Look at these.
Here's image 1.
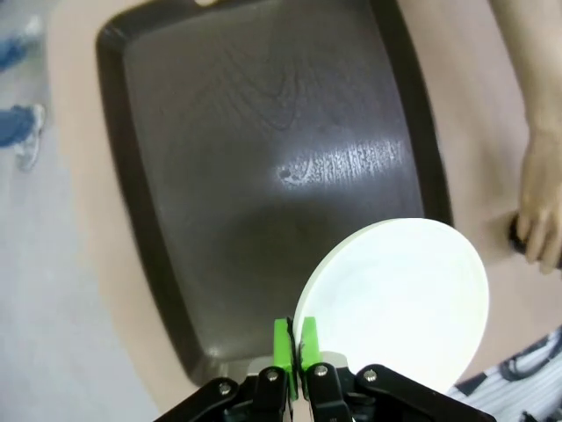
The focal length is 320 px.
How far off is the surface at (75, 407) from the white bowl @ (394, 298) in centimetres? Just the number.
158.1
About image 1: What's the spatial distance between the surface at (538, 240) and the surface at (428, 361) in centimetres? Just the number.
20.0
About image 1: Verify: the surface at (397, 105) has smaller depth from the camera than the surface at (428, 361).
No
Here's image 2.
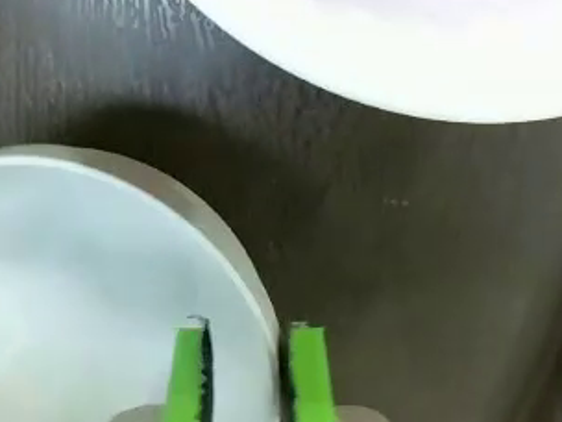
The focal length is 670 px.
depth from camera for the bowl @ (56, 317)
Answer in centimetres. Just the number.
17.4
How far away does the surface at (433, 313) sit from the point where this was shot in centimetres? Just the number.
21.7
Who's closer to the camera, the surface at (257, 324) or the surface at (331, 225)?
surface at (257, 324)
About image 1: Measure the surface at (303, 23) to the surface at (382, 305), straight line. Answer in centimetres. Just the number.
25.5
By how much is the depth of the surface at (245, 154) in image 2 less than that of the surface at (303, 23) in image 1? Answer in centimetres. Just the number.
6.6
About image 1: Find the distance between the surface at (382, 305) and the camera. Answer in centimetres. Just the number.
14.7
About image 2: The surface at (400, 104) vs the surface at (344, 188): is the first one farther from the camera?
No
